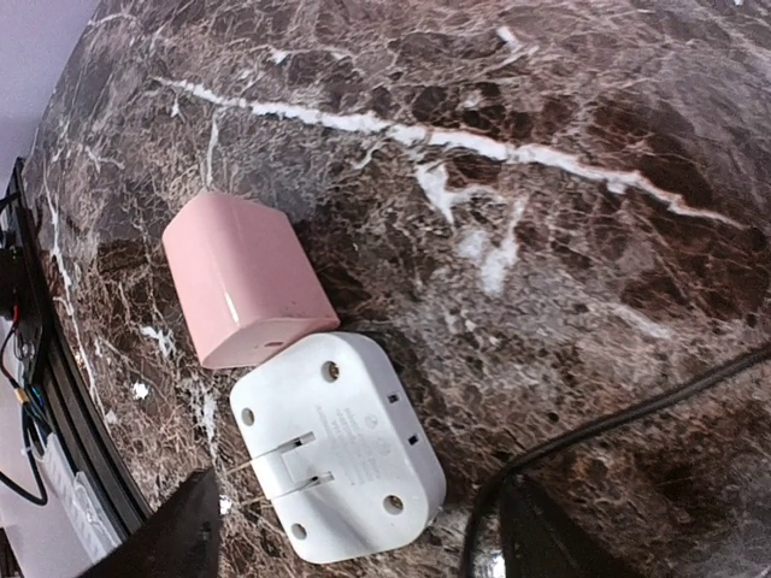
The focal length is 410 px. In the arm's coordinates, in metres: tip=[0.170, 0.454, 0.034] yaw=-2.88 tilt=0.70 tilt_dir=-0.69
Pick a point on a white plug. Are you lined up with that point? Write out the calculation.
White plug: pixel (346, 466)
Where the gripper would land if lowered vertically: (386, 491)
Error right in the picture ~ -0.012 m
Error up in the picture ~ 0.005 m
Picture right, in the arm's axes = (cos(yaw), sin(yaw)) = (cos(-2.88), sin(-2.88)) = (-0.966, -0.259)
Picture up, in the arm's axes = (-sin(yaw), cos(yaw)) = (0.259, -0.966)
Move = error right * picture right + error up * picture up = -0.012 * (-0.966, -0.259) + 0.005 * (0.259, -0.966) = (0.013, -0.002) m
Target = tip + move = (0.170, 0.454) + (0.013, -0.002) = (0.183, 0.452) m
Length of the move = sqrt(0.013**2 + (-0.002)**2) = 0.013 m
Lined up (within 0.02 m)? 0.013 < 0.02, so yes
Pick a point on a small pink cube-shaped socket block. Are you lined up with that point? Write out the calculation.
Small pink cube-shaped socket block: pixel (249, 292)
Where the gripper would land if lowered vertically: (386, 491)
Error right in the picture ~ -0.026 m
Error up in the picture ~ 0.051 m
Picture right, in the arm's axes = (cos(yaw), sin(yaw)) = (cos(-2.88), sin(-2.88)) = (-0.966, -0.259)
Picture up, in the arm's axes = (-sin(yaw), cos(yaw)) = (0.259, -0.966)
Move = error right * picture right + error up * picture up = -0.026 * (-0.966, -0.259) + 0.051 * (0.259, -0.966) = (0.038, -0.043) m
Target = tip + move = (0.170, 0.454) + (0.038, -0.043) = (0.208, 0.411) m
Length of the move = sqrt(0.038**2 + (-0.043)**2) = 0.057 m
Lined up (within 0.02 m)? 0.057 >= 0.02, so no
